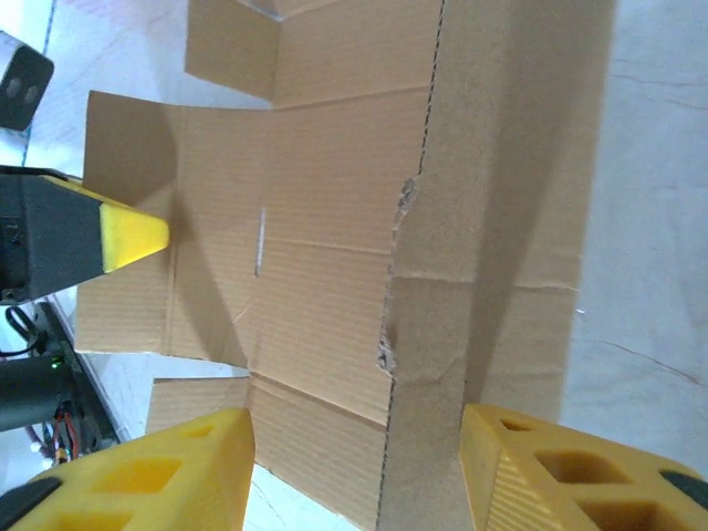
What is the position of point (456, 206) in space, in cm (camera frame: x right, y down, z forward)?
(2.2, -1.3, 9.0)

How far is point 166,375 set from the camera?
0.315 meters

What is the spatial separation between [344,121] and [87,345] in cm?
18.3

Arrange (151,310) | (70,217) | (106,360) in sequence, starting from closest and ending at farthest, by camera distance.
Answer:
(70,217) < (151,310) < (106,360)

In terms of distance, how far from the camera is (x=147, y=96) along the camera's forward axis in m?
0.337

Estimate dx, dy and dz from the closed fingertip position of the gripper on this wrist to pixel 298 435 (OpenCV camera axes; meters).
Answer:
(-0.028, 0.052, 0.131)

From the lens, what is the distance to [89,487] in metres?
0.062

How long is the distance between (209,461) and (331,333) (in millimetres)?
145

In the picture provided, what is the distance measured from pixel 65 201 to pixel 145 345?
0.307 ft

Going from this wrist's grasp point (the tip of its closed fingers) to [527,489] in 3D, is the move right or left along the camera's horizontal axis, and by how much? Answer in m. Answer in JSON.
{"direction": "right", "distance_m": 0.023}

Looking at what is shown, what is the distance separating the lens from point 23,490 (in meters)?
0.061

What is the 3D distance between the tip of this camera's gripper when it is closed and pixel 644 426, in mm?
103

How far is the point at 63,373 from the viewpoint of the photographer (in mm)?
406

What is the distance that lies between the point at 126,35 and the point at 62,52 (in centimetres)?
15.1

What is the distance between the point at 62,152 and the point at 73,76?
0.077 metres

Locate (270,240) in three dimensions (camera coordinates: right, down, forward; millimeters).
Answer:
(-44, -15, 245)

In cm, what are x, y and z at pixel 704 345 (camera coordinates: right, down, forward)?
(10.5, 2.3, 12.7)

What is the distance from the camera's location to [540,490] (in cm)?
5.9

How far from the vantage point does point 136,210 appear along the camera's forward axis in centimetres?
22.7

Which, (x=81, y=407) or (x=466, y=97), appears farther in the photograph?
(x=81, y=407)

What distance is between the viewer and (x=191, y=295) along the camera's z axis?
261 millimetres

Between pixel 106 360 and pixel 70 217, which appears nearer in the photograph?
pixel 70 217

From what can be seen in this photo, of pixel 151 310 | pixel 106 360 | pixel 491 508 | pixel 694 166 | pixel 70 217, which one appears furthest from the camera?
pixel 106 360

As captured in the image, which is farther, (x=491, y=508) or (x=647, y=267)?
(x=647, y=267)

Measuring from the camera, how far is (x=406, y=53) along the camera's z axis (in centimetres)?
19.0

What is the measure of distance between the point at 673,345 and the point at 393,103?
0.141m

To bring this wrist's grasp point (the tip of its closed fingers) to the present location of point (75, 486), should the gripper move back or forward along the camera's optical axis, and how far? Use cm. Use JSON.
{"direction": "back", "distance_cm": 3.1}
